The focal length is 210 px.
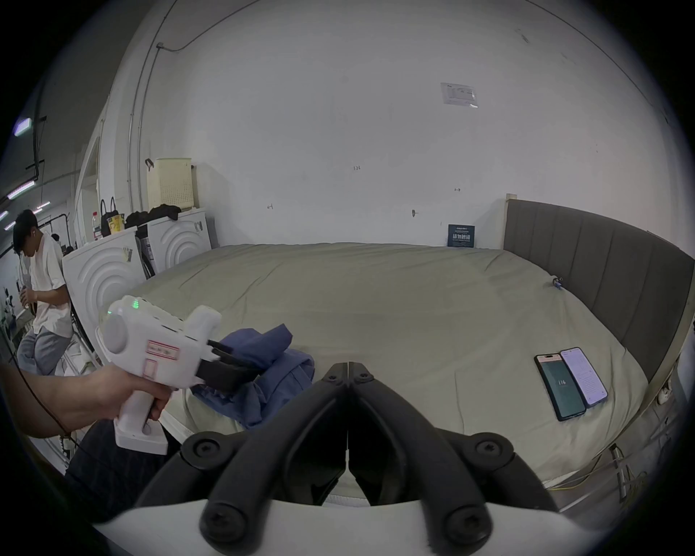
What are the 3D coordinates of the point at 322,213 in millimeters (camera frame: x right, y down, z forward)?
(-163, -427, 1293)

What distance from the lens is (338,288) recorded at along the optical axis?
25.31 inches

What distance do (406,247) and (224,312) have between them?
3.033 ft

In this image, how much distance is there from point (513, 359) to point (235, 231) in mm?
1817

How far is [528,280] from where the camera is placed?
1.793ft

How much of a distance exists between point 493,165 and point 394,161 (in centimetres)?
62.8

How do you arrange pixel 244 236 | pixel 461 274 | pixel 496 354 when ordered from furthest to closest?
pixel 244 236
pixel 461 274
pixel 496 354

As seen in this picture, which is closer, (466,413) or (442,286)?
(466,413)

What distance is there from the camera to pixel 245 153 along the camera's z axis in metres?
1.233

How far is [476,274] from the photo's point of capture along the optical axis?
66.7 cm

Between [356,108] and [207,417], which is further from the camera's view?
[356,108]

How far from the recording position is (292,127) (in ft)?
3.623

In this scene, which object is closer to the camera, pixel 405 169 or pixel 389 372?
pixel 389 372

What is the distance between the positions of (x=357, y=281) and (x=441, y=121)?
1094mm

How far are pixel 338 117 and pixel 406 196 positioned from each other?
663 mm

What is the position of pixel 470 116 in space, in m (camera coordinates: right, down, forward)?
(0.740, -0.975, 0.837)

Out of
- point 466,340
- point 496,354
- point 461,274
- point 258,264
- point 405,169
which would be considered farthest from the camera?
point 405,169

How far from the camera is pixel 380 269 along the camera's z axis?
76.7 centimetres

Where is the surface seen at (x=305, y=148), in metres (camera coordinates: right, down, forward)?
(-0.275, -0.845, 1.147)

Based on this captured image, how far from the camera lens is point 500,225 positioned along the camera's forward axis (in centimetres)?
104.6

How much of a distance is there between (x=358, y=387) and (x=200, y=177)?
2.085 meters

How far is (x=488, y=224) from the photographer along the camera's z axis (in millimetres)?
1068

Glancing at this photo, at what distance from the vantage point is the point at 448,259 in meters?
0.842
